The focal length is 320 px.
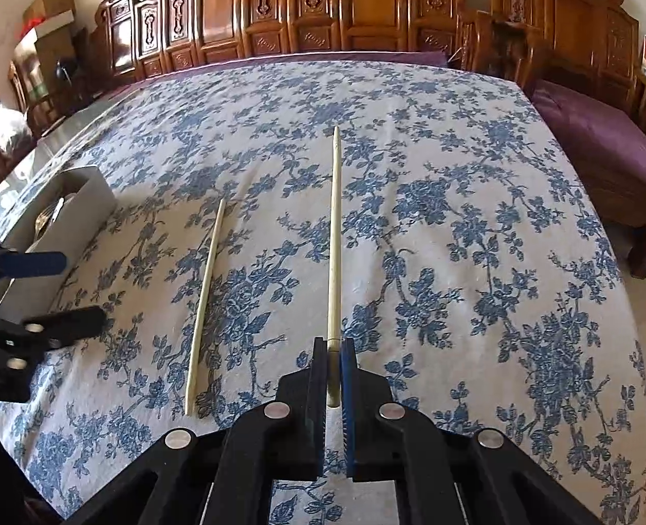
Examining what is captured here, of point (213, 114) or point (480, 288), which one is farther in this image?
point (213, 114)

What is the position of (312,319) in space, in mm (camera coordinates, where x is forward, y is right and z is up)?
(203, -7, -37)

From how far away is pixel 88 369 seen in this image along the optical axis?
0.615 ft

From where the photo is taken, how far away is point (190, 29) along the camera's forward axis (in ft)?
3.749

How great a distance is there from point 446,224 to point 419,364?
0.123 meters

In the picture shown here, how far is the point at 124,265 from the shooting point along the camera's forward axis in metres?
0.253

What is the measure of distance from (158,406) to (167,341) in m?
0.049

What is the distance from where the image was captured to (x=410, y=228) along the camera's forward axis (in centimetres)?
24.5

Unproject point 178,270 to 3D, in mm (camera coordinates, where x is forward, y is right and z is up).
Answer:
(242, -119, -6)

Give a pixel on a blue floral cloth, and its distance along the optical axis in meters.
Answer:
(438, 181), 0.282 meters

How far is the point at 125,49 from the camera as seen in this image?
126.7 centimetres

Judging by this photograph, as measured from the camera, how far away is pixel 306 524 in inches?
4.79

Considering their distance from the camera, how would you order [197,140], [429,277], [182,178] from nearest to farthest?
1. [429,277]
2. [182,178]
3. [197,140]

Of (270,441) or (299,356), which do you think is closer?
(270,441)

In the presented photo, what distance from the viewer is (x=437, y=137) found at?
338 mm

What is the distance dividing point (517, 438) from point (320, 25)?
1400 mm

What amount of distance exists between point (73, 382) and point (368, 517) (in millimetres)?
232

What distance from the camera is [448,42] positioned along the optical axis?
36.61 inches
